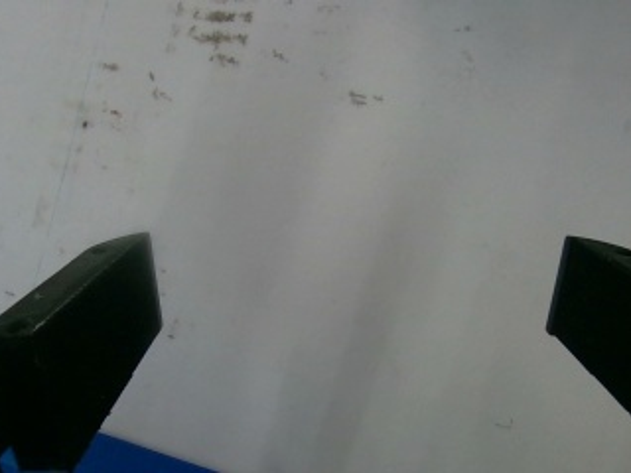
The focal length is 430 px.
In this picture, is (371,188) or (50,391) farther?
(371,188)

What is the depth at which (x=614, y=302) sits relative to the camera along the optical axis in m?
0.072

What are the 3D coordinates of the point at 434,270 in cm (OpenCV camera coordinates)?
(5.5, 1.6, 19.9)

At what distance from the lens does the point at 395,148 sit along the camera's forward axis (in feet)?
0.665

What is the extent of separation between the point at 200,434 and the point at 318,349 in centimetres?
7.0

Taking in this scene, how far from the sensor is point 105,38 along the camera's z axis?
0.706ft

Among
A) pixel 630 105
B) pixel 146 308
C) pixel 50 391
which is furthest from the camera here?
pixel 630 105

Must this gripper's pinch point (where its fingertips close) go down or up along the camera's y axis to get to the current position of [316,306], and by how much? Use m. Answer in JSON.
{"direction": "down", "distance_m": 0.026}

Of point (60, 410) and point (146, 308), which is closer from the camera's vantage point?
point (60, 410)

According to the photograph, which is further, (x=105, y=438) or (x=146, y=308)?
(x=105, y=438)

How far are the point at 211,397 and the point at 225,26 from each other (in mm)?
181

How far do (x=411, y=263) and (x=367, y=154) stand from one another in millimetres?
55

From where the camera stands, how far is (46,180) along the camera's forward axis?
215 mm

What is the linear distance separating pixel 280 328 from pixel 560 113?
164 millimetres

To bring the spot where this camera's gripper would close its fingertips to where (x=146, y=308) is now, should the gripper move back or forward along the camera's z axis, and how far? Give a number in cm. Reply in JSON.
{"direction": "back", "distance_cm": 2.4}

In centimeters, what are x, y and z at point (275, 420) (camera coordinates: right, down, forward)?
(-1.9, 8.7, 20.2)

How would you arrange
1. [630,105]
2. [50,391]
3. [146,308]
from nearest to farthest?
1. [50,391]
2. [146,308]
3. [630,105]

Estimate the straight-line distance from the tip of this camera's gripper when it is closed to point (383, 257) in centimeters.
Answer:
9.1

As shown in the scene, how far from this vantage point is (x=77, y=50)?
0.216 metres

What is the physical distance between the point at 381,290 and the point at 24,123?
0.200 meters

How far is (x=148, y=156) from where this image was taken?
21.1cm

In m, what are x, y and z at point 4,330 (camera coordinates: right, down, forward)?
(-0.045, 0.014, 0.062)

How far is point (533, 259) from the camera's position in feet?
0.645

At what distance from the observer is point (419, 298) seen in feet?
0.655

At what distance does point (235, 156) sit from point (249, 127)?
16 millimetres

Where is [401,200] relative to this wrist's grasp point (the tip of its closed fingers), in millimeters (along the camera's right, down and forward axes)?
(32, -25, 88)

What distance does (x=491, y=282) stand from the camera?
19.8cm
